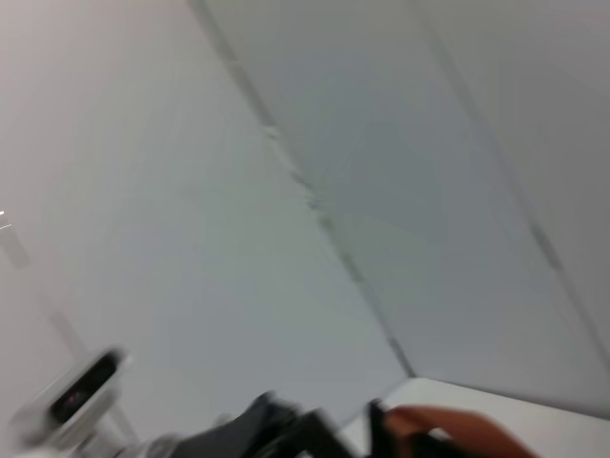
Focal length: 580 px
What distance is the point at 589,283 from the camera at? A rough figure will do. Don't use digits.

fifty-two centimetres

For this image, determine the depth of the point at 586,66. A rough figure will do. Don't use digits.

forty-two centimetres

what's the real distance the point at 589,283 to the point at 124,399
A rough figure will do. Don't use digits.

fifty-nine centimetres

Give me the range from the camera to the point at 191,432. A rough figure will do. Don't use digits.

eighty-one centimetres

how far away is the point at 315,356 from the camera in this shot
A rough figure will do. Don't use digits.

eighty-nine centimetres

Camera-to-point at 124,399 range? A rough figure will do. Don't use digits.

seventy-nine centimetres

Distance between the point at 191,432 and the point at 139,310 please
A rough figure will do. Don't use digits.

nineteen centimetres

